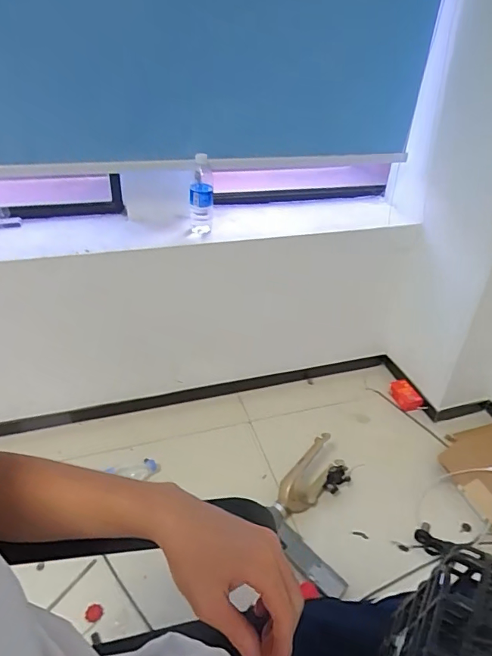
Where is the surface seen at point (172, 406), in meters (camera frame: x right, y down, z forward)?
(-0.242, 0.257, 1.448)

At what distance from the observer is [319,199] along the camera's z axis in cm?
150.9

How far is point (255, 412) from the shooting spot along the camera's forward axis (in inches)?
56.14

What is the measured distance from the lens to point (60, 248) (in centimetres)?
113.4

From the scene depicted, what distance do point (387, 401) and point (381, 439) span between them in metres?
0.18

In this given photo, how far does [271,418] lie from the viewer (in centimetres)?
140.6

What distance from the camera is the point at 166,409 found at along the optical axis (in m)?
1.43

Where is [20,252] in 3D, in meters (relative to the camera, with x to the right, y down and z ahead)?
(-0.570, -0.190, 1.113)

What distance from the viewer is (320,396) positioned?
4.985 feet

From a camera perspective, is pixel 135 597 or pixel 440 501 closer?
pixel 135 597

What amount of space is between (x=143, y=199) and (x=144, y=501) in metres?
1.04

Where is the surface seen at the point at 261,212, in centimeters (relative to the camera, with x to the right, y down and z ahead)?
(5.0, -37.4, 142.8)

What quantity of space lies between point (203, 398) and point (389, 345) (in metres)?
0.72

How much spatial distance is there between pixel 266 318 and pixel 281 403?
28.4 centimetres

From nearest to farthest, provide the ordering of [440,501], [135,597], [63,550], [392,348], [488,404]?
[63,550] → [135,597] → [440,501] → [488,404] → [392,348]

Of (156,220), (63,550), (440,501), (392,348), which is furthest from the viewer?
(392,348)

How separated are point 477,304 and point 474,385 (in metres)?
0.29

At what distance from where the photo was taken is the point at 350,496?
3.881 feet

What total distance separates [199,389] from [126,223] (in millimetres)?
576

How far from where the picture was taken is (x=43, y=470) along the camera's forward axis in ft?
1.31

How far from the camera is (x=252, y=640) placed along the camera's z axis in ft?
1.07

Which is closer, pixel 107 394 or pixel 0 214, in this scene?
pixel 0 214

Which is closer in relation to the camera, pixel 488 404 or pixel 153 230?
pixel 153 230
